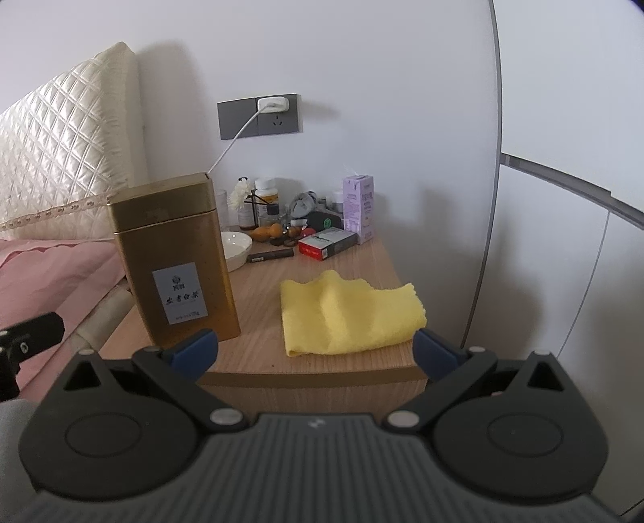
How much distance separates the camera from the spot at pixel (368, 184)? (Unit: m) 0.528 m
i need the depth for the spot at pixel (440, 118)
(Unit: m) 0.585 m
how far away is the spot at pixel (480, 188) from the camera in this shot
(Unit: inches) 25.7 in
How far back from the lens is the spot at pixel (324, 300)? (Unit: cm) 37.4 cm
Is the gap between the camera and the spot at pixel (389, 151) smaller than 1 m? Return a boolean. true
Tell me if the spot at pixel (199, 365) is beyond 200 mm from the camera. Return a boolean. false
